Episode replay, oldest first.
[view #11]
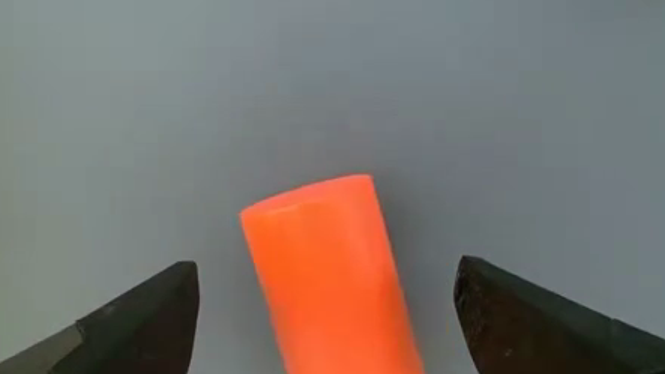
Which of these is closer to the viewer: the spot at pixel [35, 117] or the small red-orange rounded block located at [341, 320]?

the small red-orange rounded block located at [341, 320]

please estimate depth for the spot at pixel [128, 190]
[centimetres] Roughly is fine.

13 centimetres

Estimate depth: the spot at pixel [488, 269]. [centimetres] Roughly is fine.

10 centimetres

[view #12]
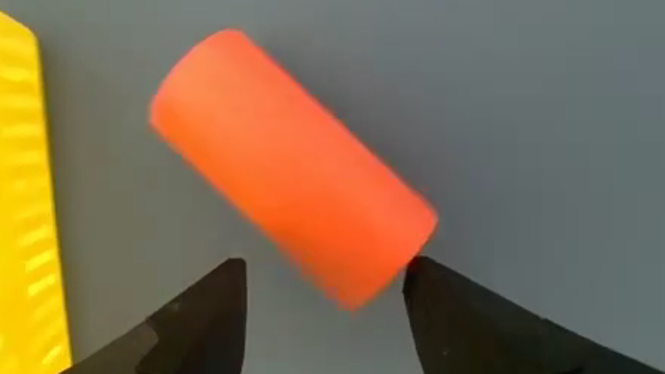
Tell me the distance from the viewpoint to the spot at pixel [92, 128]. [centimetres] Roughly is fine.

14 centimetres

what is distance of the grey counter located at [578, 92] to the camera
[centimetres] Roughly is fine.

12 centimetres

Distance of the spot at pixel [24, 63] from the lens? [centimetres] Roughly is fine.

13 centimetres

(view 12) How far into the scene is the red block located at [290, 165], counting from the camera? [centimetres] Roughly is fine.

10 centimetres

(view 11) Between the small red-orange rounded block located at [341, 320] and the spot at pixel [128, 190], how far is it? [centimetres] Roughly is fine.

7 centimetres

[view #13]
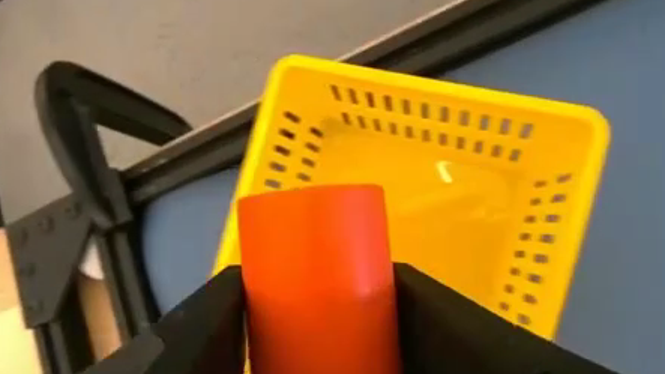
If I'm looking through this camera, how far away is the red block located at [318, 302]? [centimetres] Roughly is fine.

8 centimetres

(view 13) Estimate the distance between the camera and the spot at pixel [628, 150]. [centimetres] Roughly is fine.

20 centimetres

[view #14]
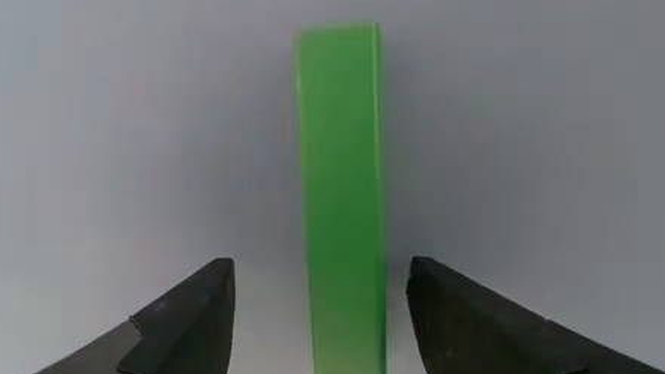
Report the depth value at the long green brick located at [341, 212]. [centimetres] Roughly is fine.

9 centimetres

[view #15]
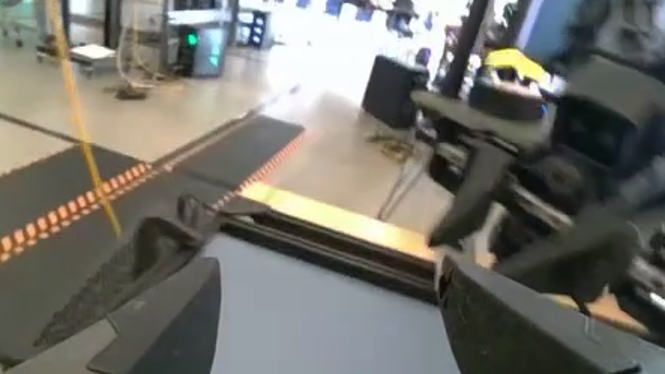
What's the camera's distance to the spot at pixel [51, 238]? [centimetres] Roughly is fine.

183 centimetres

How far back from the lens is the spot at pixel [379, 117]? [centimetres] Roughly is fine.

443 centimetres

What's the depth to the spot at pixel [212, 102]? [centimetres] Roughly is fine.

390 centimetres

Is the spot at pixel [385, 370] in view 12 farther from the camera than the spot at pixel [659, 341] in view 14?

yes

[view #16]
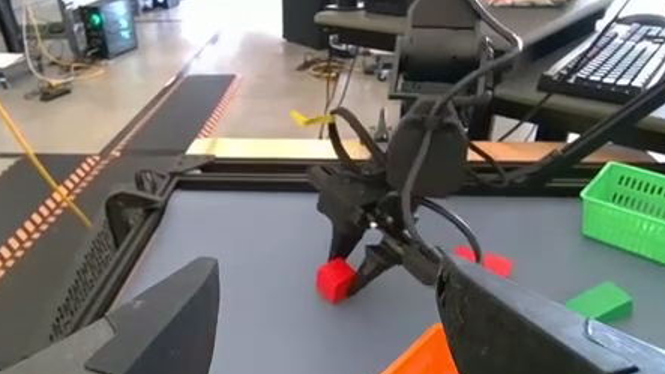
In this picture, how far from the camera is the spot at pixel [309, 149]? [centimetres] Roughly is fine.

80 centimetres

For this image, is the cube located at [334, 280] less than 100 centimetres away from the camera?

yes

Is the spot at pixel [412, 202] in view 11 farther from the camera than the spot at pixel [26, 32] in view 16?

no

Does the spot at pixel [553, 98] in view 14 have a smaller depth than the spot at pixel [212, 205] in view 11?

yes

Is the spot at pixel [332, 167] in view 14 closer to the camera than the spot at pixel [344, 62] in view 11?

yes

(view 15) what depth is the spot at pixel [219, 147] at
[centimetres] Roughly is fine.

308 centimetres

